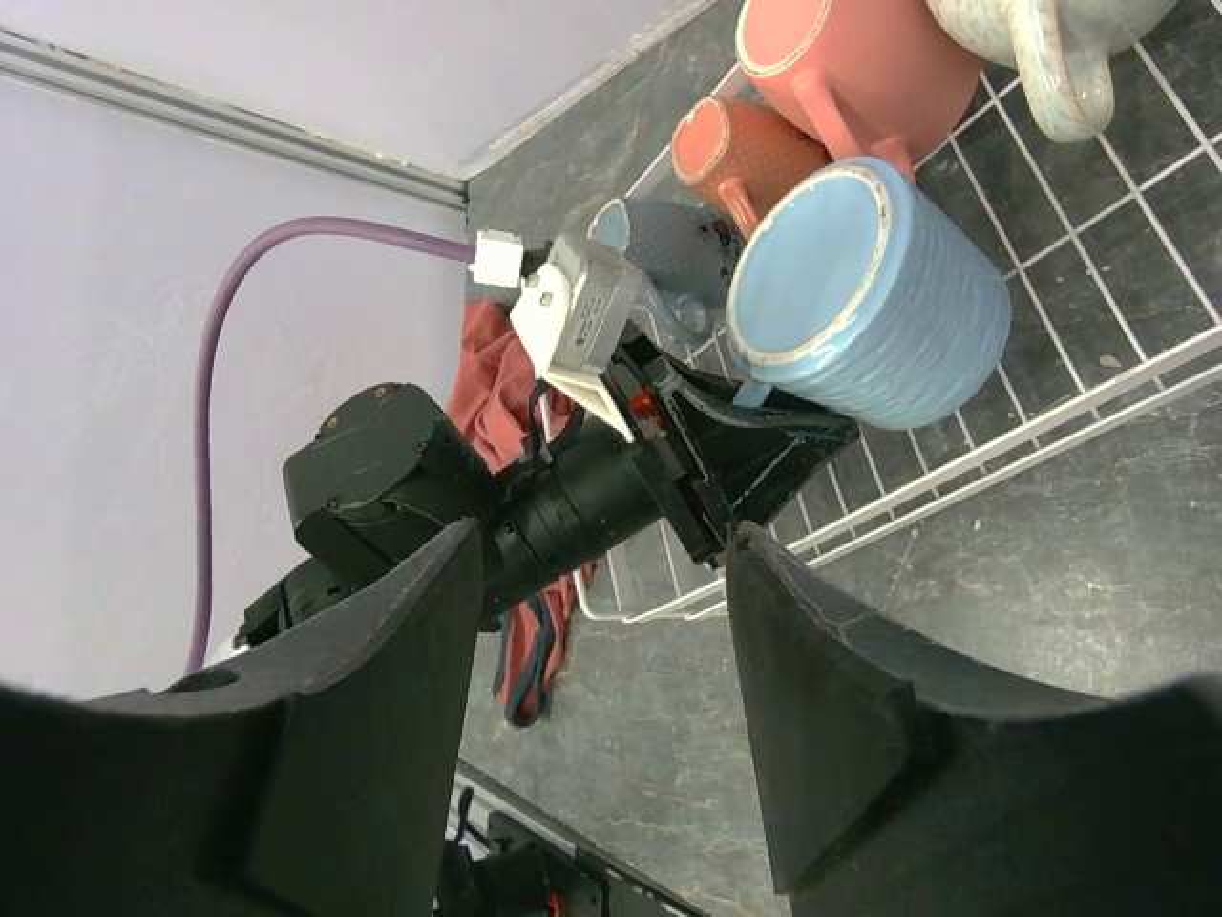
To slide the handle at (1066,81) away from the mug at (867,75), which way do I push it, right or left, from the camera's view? Right.
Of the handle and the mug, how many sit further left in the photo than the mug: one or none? None.
